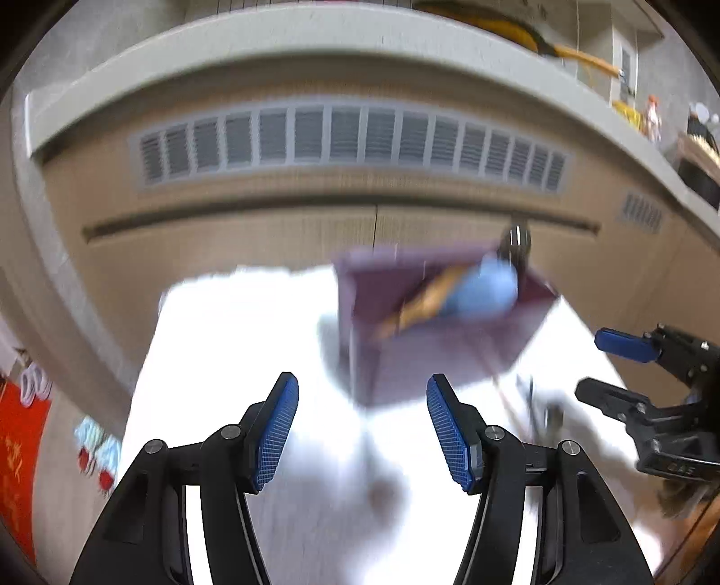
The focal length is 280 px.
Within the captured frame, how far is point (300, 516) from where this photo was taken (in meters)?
0.151

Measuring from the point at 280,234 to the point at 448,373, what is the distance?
0.241m

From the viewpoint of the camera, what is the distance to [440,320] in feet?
0.536

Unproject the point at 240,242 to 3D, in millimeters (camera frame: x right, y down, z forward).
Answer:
(-148, -75, 313)

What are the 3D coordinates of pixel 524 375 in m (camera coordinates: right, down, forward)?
(0.176, 0.077, 0.254)

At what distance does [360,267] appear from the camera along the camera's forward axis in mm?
209

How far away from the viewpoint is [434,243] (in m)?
0.349

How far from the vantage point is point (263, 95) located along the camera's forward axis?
0.205 metres

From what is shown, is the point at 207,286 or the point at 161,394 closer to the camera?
the point at 161,394

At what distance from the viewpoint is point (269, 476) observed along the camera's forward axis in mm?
72

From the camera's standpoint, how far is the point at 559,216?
0.336 meters

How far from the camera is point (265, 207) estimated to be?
299 millimetres

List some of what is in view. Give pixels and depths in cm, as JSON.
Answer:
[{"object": "purple utensil box", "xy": [431, 351], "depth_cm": 17.5}, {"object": "grey vent grille", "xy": [351, 139], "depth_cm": 25.1}, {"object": "light blue spoon", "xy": [484, 290], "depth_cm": 16.0}, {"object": "dark metal utensil", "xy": [517, 243], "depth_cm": 22.1}, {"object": "wooden-handled utensil", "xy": [428, 299], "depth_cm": 19.9}, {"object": "white table", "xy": [252, 341], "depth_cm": 26.8}]

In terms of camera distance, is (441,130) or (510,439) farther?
(441,130)

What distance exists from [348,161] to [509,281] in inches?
8.07

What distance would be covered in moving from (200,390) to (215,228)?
190mm

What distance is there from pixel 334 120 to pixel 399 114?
0.222 ft

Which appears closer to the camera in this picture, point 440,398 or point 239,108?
point 440,398
